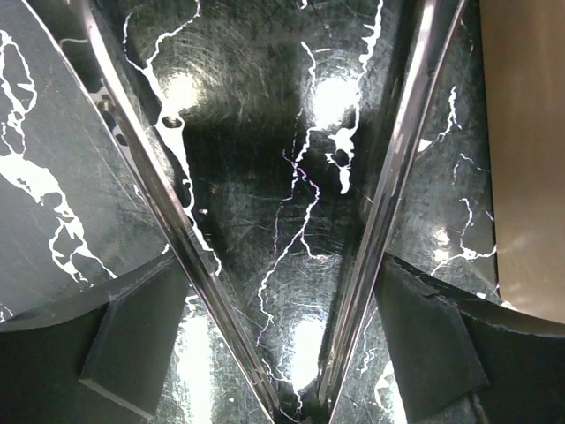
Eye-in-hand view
[request] How far off is the spot at pixel [31, 238] from whoever took this picture? Roughly is fine.
[reply] 147 mm
[request] How far off is the spot at pixel [68, 257] from whoever took this picture? Roughly is fine.
[reply] 151 mm
[request] How far off is the spot at pixel [432, 22] from whoever took this picture? Roughly is fine.
[reply] 119 mm
